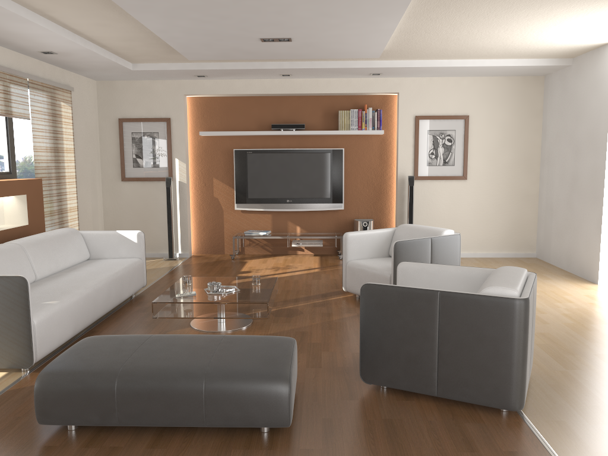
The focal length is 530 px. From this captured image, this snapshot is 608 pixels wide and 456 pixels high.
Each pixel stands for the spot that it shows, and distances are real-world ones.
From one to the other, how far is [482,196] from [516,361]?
5012 mm

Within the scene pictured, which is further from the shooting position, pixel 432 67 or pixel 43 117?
pixel 432 67

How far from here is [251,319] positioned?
4557mm

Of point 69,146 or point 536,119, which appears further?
point 536,119

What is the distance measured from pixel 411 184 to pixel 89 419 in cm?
547

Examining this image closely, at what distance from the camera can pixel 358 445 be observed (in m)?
2.55

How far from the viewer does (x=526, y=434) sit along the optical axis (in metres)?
2.64

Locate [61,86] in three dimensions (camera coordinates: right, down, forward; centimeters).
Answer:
(-291, -169, 631)

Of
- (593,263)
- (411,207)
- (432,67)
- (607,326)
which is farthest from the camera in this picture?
(411,207)

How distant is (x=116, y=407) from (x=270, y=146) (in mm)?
5503

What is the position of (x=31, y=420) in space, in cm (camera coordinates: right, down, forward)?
(-145, 103, 281)

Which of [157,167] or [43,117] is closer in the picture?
[43,117]

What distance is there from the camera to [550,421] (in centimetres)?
277

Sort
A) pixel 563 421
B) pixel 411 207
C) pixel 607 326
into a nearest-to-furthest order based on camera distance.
pixel 563 421
pixel 607 326
pixel 411 207

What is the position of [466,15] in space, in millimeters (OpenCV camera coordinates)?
(1389, -1809, 4489)

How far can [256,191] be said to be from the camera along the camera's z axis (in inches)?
302

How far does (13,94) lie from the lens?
17.6ft

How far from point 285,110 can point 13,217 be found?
12.5 feet

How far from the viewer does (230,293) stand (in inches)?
169

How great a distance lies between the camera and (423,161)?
7370 mm

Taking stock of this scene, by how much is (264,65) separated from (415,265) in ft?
12.6

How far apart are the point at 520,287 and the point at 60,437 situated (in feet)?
8.23

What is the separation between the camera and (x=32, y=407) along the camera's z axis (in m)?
2.97
